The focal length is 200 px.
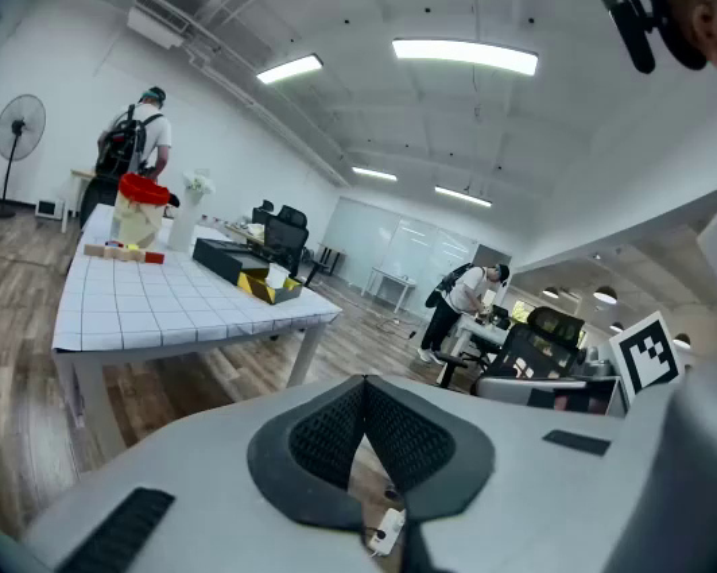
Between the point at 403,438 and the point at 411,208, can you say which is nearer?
the point at 403,438

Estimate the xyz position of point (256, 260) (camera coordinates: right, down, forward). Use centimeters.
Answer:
(-40.3, -9.9, 75.4)

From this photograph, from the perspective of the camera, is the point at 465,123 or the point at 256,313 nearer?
the point at 256,313

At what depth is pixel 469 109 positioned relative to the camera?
7.660 feet

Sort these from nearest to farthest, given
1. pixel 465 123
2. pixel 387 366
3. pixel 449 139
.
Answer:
pixel 387 366 → pixel 465 123 → pixel 449 139

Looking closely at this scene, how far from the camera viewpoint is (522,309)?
422.0 centimetres

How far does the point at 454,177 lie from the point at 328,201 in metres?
3.64

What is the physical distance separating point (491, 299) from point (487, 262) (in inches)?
37.07

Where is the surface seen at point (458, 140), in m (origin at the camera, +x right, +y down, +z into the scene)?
(1.956, -2.827, 3.175)

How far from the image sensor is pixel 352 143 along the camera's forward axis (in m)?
4.71

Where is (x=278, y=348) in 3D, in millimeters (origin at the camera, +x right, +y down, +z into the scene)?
(-672, 525, 1622)

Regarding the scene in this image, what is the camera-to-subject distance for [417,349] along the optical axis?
2897 mm

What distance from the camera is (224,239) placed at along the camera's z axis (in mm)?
1136

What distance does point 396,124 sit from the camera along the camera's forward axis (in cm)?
343.4

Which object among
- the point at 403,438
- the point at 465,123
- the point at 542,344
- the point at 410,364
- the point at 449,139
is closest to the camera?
the point at 403,438

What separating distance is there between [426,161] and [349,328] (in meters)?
4.12

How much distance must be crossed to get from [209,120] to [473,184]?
5.81 meters

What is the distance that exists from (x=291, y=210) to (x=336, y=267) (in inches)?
151.38

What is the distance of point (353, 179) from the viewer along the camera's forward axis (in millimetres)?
5947

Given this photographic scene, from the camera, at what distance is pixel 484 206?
174.97 inches

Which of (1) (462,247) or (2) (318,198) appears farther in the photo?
(2) (318,198)

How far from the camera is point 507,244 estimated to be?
4.24 meters

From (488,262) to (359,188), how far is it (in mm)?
4251
